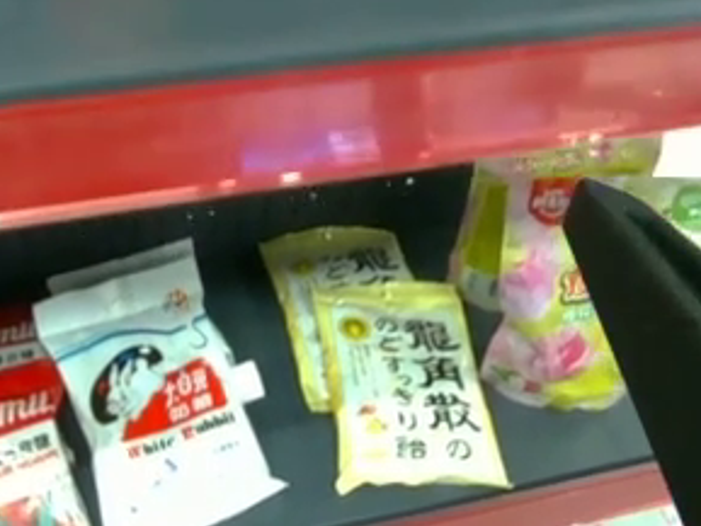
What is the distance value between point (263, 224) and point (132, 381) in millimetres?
218

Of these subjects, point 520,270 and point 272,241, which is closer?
point 520,270

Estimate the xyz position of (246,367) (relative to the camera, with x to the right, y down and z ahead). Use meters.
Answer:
(-0.086, 0.085, 0.645)

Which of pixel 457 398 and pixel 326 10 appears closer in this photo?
pixel 326 10

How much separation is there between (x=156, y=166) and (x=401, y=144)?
0.090 metres

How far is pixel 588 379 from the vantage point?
688 millimetres

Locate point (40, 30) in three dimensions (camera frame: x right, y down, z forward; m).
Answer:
(-0.113, -0.085, 0.274)

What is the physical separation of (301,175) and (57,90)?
9.0 cm

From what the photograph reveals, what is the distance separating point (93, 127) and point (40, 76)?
25mm

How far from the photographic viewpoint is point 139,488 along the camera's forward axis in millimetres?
573

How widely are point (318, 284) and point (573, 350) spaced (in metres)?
0.215

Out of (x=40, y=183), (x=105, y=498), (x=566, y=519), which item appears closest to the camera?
(x=40, y=183)

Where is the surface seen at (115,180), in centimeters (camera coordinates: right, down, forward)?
(-8.0, -2.8, 26.2)

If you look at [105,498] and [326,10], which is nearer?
[326,10]

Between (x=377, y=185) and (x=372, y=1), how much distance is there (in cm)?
46.6

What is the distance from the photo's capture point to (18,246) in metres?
0.670

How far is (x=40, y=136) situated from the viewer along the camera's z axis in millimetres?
250

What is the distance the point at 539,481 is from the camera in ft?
2.181

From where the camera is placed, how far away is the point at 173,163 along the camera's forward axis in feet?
0.880

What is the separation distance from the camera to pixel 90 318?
24.60 inches

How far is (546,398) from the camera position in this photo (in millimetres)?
701

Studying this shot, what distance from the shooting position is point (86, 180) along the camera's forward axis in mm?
259

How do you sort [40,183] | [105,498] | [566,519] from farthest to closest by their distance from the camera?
[566,519]
[105,498]
[40,183]
